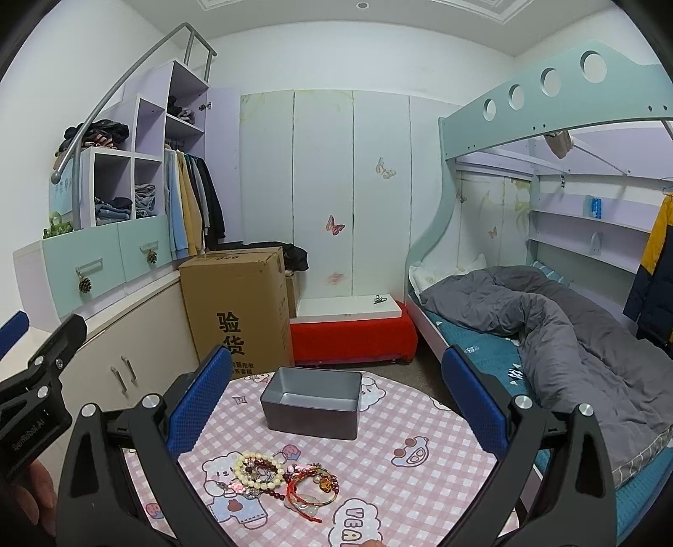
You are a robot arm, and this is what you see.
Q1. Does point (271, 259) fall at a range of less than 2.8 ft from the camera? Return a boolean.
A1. False

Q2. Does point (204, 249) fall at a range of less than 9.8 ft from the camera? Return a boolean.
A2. True

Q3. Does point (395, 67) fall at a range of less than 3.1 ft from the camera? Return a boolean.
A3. False

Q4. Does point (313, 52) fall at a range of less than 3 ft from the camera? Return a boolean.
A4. False

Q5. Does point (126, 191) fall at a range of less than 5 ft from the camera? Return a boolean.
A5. True

